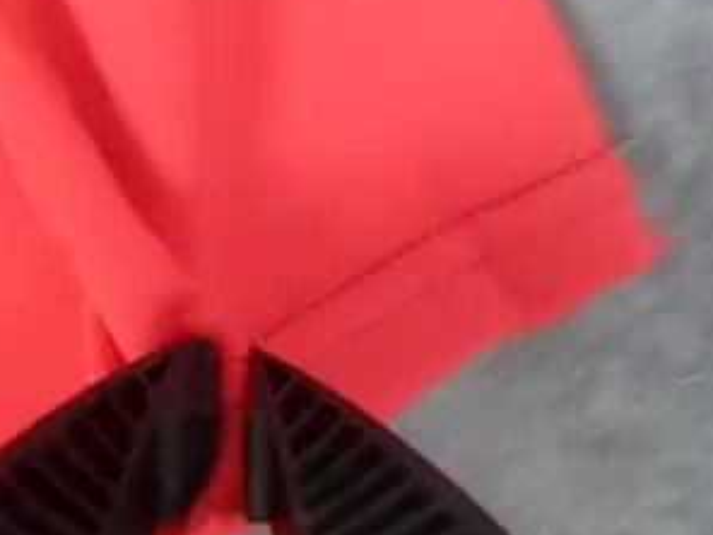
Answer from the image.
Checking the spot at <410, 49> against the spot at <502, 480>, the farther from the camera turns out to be the spot at <502, 480>.
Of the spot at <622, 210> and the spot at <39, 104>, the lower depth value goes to the spot at <39, 104>.
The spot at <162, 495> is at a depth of 0.119 meters.
